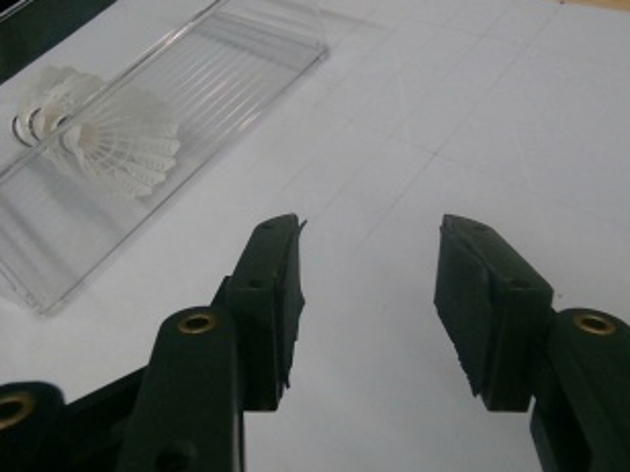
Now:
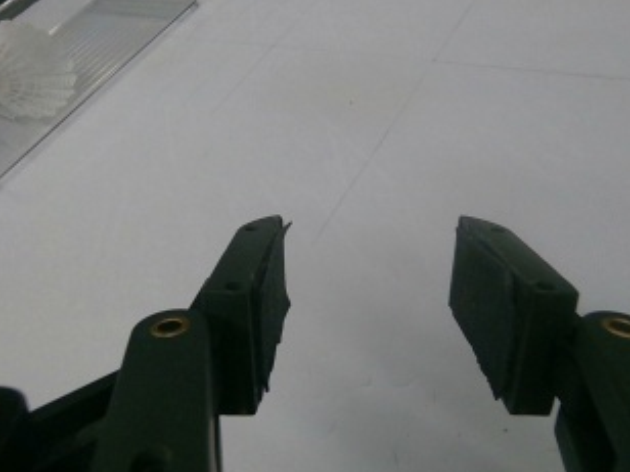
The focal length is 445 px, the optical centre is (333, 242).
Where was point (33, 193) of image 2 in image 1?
[125, 312]
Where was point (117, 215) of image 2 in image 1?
hidden
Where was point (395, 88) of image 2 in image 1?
[626, 288]
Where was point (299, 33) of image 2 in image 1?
[471, 142]
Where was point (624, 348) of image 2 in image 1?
on the gripper
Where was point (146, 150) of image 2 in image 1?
hidden
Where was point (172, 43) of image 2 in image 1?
[296, 110]
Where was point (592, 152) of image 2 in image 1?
out of view
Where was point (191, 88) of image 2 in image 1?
[325, 197]
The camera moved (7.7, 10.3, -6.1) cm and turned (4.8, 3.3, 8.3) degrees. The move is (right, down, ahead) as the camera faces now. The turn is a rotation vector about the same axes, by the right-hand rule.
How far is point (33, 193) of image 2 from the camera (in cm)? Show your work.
In image 1: (125, 312)
Lens distortion: small
Corrected for the turn = (125, 312) rotated by (-4.8, -3.3, -8.3) degrees = (104, 386)
Parallax in y = 386 − 193 = 193 px
Pixels from centre = 386 − 242 = 144 px
Depth = (focal length × move down − pixels from centre × move ahead) ÷ parallax = (445 × 10.3 − 144 × (-6.1)) ÷ 193 = (4583.5 − (-878.4)) ÷ 193 = 5461.9 ÷ 193 = 28.3 cm
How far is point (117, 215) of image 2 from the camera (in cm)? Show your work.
In image 1: hidden, so can't triangulate
Estimated depth ≈ 24.8 cm
